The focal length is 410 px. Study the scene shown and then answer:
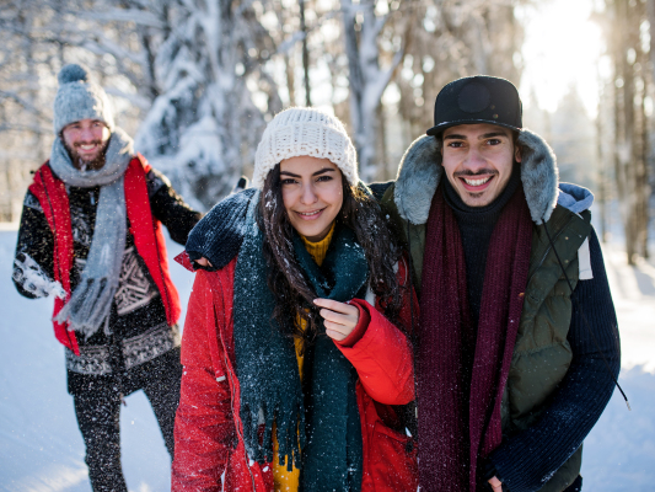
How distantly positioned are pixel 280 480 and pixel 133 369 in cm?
107

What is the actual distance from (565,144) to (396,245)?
42645 millimetres

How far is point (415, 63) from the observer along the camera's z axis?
12981 mm

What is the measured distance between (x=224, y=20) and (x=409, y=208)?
313 inches

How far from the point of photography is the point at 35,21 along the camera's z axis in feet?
26.6

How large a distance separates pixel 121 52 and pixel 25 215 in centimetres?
771

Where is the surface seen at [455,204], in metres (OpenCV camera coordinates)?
(0.56, -0.18, 1.82)

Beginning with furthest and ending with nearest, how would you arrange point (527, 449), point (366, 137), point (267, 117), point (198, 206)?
point (267, 117)
point (366, 137)
point (198, 206)
point (527, 449)

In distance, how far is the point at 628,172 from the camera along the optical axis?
40.3 feet

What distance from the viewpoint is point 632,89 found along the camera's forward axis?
11329 mm

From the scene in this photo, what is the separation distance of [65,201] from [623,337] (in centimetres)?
582

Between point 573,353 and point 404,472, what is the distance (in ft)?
2.68

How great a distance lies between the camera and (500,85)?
1647 mm

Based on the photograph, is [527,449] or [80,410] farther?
[80,410]

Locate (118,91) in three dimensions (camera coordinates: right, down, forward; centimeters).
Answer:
(-425, -314, 831)

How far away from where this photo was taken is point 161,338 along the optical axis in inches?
90.5

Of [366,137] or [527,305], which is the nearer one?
[527,305]

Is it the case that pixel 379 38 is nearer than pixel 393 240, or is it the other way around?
pixel 393 240

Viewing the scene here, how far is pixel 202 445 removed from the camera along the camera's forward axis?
1.51m

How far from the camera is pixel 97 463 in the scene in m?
2.06

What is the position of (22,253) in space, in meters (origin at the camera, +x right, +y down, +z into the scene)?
(-1.55, 0.04, 2.07)

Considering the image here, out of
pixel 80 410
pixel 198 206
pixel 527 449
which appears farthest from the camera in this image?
pixel 198 206

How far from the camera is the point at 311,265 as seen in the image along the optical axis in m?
1.62
